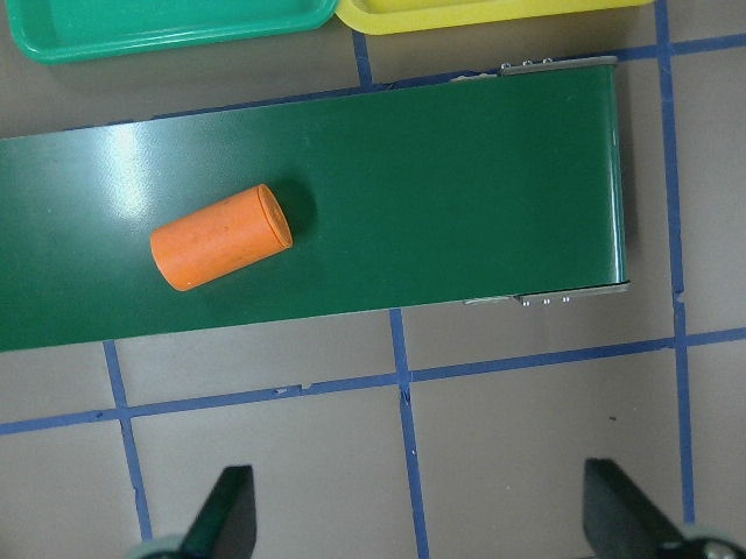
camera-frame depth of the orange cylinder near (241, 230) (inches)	14
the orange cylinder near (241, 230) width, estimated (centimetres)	5
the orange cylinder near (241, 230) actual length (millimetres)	89
